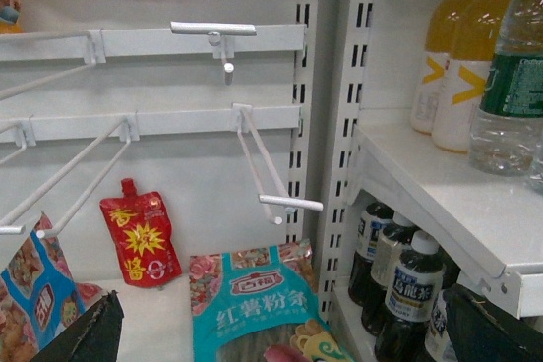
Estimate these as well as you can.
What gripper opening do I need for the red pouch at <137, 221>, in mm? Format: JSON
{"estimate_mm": 90}

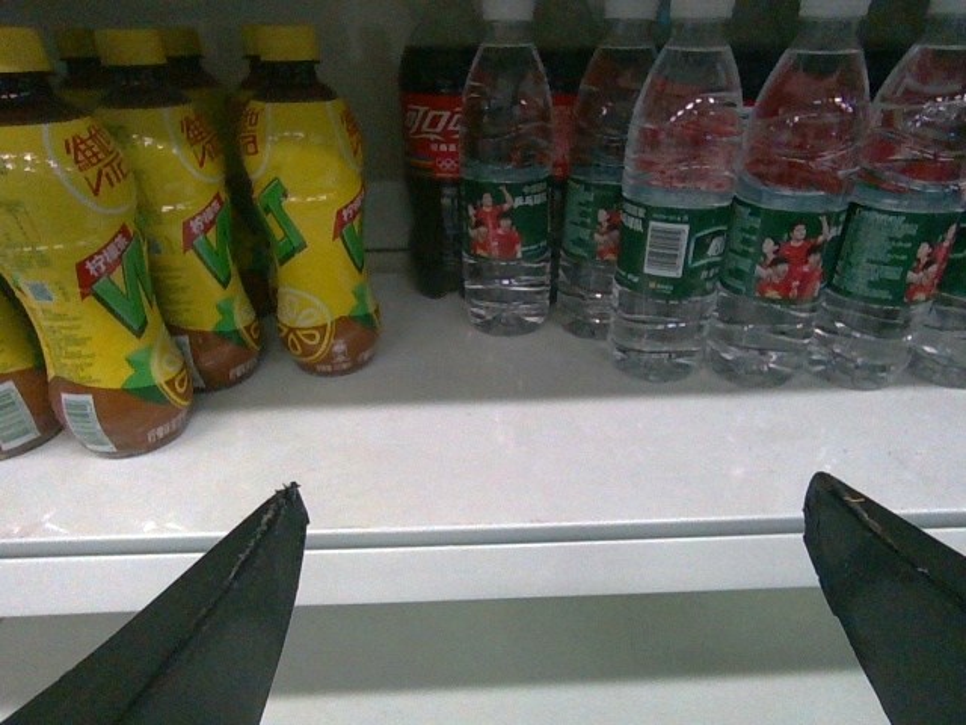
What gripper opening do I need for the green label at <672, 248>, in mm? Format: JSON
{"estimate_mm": 58}

